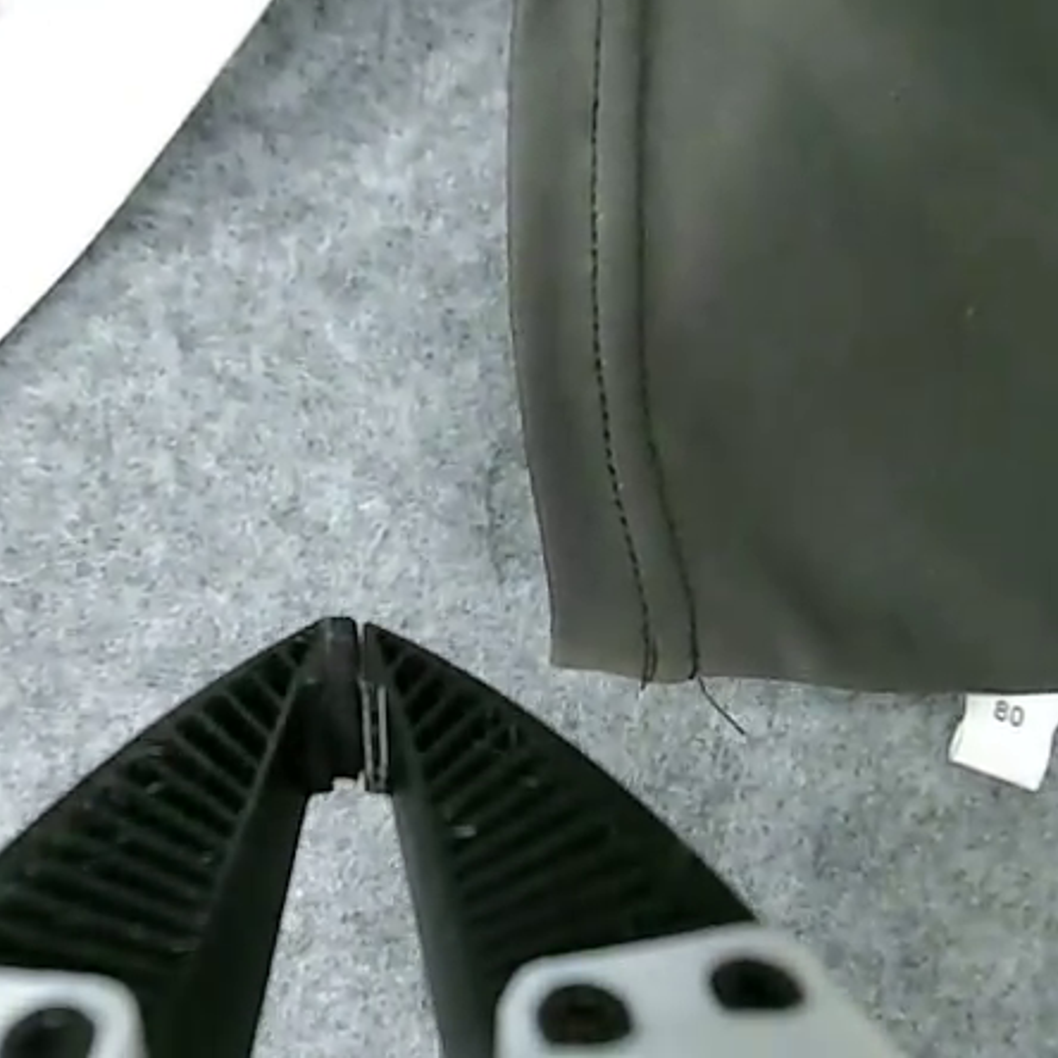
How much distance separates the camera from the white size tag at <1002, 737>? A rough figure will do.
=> 17cm.
